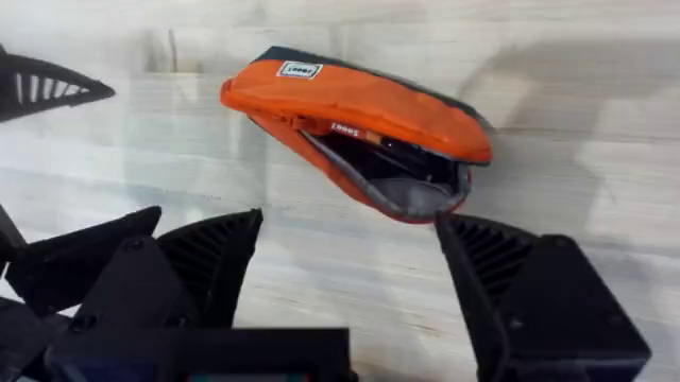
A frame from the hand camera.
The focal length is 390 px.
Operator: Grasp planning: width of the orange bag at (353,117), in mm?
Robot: About 98 mm across.
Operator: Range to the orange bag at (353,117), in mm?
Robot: Around 275 mm.
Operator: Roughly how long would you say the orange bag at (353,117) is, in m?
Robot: About 0.219 m.
